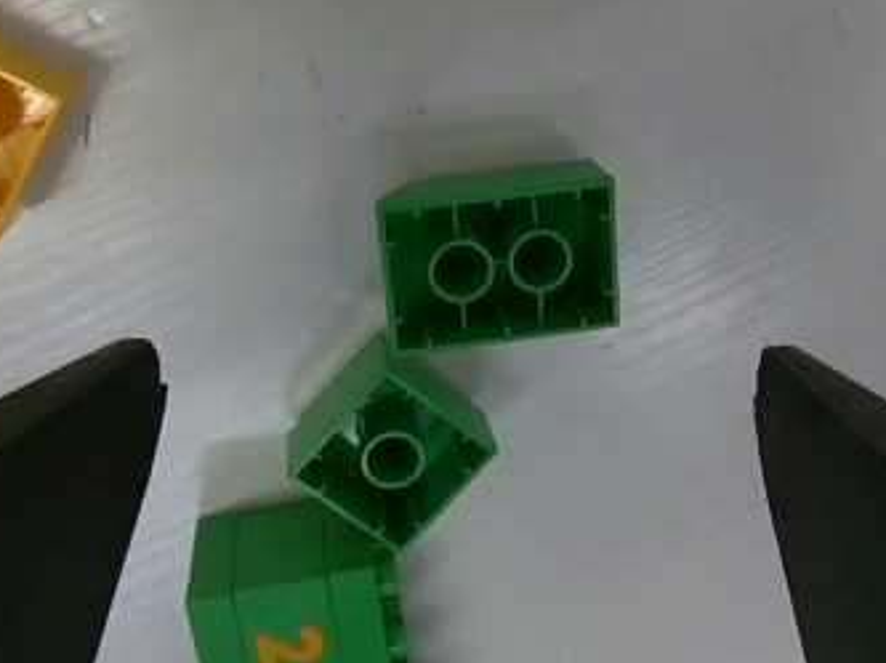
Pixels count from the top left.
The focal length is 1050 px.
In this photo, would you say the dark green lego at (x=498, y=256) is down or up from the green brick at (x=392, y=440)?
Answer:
Up
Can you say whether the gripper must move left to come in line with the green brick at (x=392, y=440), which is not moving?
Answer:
Yes
